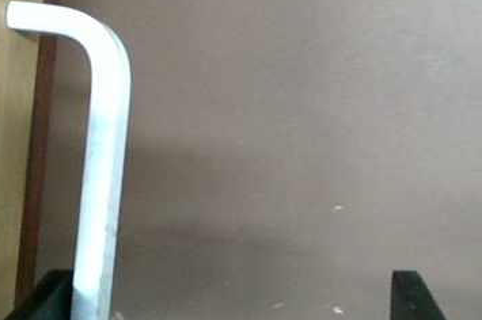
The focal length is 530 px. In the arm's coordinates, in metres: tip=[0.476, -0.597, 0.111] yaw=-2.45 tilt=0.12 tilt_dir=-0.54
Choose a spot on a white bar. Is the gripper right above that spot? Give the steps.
White bar: at (37, 18)
Spot straight below the gripper: (259, 221)
Gap right in the image ≈ -0.051 m
Gap up in the image ≈ 0.085 m
Image right, in the arm's axes = (cos(yaw), sin(yaw)) = (cos(-2.45), sin(-2.45)) = (-0.770, -0.638)
Image up, in the arm's axes = (-sin(yaw), cos(yaw)) = (0.638, -0.770)
Move = gap right × image right + gap up × image up = -0.051 × (-0.770, -0.638) + 0.085 × (0.638, -0.770) = (0.093, -0.033) m
New position = tip + move = (0.476, -0.597) + (0.093, -0.033) = (0.569, -0.630) m
Length of the move = √(0.093² + (-0.033)²) = 0.099 m
Lined up (within 0.02 m)? 0.099 ≥ 0.02, so no
